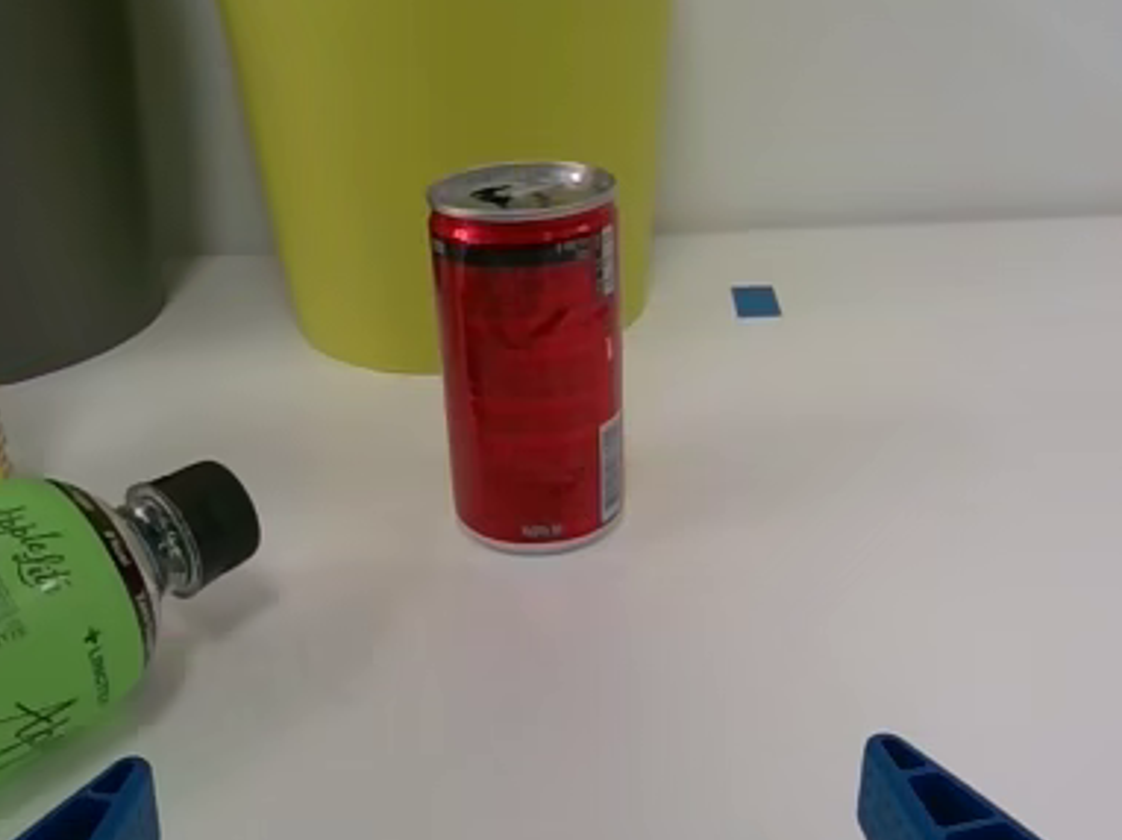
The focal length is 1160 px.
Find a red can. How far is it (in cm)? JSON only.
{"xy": [527, 283], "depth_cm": 30.0}
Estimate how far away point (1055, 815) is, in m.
0.243
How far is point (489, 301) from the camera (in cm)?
30.5
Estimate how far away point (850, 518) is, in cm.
35.1
